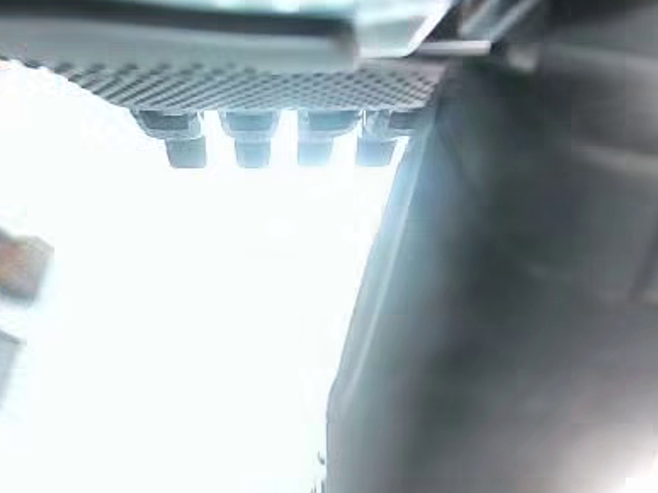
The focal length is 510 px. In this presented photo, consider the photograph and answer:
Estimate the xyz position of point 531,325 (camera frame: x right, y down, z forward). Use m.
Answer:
(0.021, 0.008, 0.055)

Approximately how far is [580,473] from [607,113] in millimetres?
41

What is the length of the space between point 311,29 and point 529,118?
0.023 m

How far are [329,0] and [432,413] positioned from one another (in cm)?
4.6

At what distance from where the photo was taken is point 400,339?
0.062 meters

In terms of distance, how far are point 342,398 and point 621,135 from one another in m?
0.046

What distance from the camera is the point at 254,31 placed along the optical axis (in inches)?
2.05

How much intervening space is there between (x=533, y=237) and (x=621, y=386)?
0.064 ft

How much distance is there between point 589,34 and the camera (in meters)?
0.050

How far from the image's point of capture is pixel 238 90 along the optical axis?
7.3cm

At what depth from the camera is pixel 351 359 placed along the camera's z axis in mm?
72

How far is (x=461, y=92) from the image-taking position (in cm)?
5.6

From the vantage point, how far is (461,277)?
5.7 centimetres

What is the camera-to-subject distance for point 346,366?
73mm

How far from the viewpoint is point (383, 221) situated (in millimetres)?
67

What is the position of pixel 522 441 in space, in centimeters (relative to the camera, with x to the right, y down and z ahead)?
(2.2, 2.2, 6.0)

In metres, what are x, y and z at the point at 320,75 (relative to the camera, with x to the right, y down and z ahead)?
(-0.001, -0.023, 0.068)
